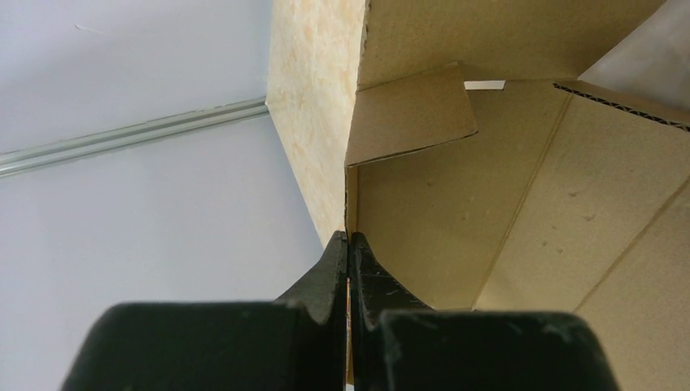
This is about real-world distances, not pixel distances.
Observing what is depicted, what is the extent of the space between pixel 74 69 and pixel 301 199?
0.426 m

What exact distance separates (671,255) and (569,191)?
0.138 feet

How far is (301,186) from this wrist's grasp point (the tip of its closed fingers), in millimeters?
549

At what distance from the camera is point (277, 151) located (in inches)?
30.03

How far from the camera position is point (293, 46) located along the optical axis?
19.09 inches

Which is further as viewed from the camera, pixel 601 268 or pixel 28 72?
pixel 28 72

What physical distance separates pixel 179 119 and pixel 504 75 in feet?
2.344

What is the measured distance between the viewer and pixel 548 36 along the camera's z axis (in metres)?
0.124

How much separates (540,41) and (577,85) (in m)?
0.037

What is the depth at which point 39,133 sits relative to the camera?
61.4cm

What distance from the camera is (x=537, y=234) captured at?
0.177m

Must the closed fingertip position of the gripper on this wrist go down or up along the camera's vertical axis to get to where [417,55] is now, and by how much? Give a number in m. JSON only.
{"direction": "up", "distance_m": 0.068}

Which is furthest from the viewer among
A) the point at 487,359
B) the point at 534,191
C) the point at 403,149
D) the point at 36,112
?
the point at 36,112

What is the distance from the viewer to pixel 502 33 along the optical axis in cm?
11.9

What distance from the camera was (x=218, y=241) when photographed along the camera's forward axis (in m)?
0.678

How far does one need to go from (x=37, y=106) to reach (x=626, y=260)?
75.3 cm

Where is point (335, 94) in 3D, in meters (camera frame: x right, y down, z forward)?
(-0.018, -0.117, 0.407)

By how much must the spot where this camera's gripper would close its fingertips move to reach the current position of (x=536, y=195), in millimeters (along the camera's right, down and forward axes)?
(92, -19, 23)

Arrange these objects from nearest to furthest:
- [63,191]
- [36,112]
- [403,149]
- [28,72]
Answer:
1. [403,149]
2. [28,72]
3. [36,112]
4. [63,191]

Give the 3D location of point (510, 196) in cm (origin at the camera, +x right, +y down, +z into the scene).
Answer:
(8.1, 0.1, 17.8)

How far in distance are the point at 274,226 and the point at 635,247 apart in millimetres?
634

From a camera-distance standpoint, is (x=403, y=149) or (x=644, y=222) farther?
(x=644, y=222)

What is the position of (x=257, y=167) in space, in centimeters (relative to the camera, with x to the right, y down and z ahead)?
(-19.7, -5.9, 74.2)

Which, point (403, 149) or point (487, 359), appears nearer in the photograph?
point (487, 359)

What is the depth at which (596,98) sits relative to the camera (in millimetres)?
140

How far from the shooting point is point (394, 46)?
0.381 feet

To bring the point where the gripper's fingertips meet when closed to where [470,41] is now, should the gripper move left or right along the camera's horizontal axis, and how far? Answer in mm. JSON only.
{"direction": "right", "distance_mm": 41}
